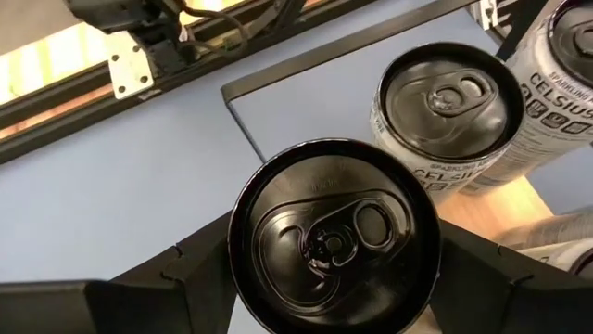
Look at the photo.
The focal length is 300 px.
Prompt: how much distance between gripper fingers and the black-topped can located at (335,243)
[1] 14 mm [2] 50 mm [3] 27 mm
Response: [3] 27 mm

